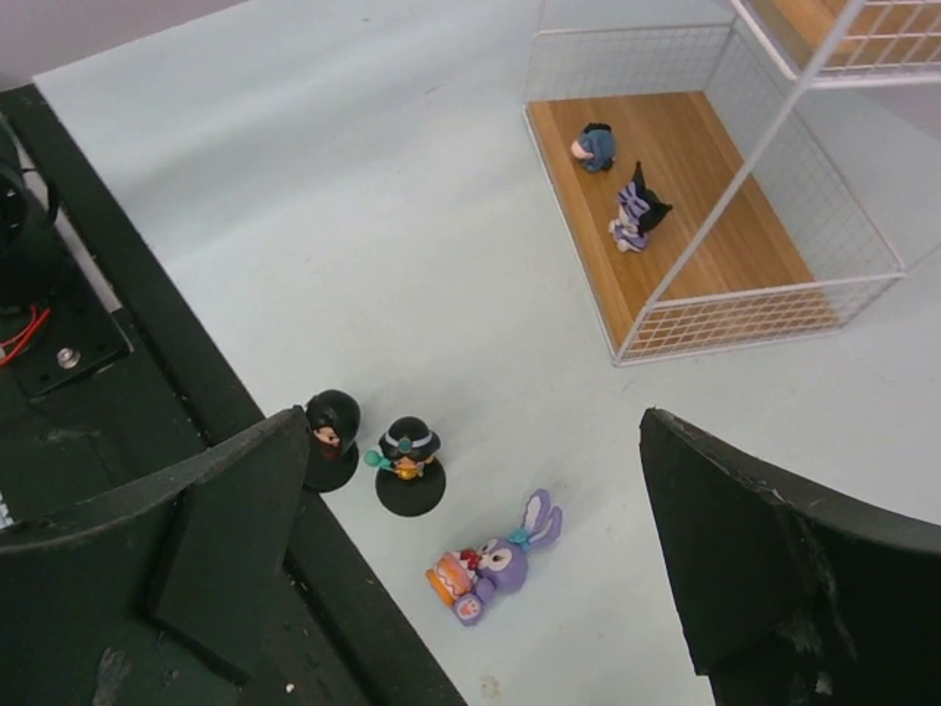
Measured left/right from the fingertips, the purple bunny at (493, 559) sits 1.1 cm right.
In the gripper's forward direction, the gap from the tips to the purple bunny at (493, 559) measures 4.0 cm.
